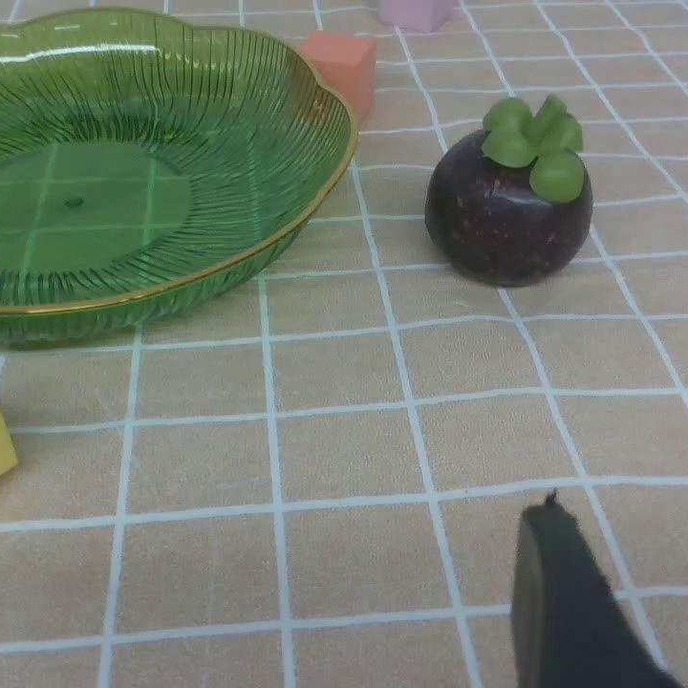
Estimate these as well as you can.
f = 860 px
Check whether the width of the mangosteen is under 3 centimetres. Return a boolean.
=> false
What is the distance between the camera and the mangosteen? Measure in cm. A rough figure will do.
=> 32
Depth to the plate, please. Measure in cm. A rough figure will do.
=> 41
